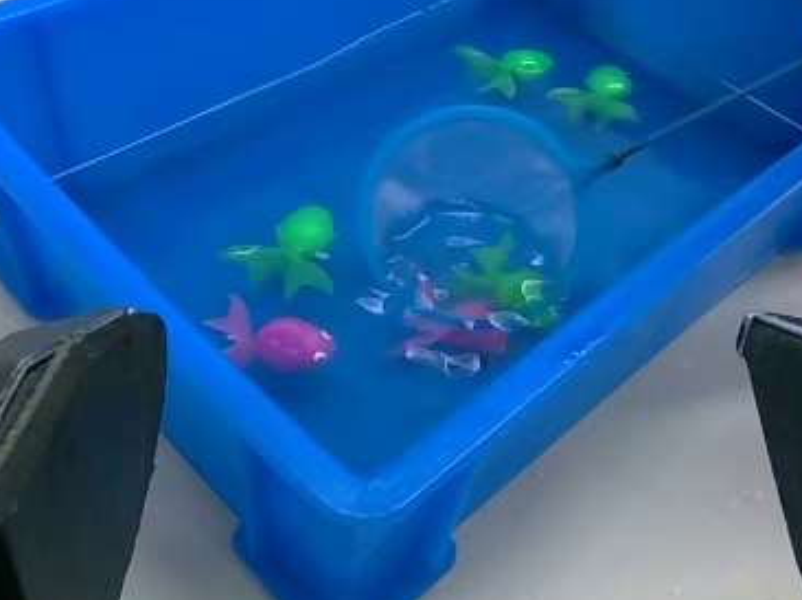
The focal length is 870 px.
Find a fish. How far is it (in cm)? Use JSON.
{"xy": [283, 252], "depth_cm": 27.0}
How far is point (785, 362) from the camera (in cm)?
9.1
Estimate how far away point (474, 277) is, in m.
0.274
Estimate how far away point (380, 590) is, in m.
0.222
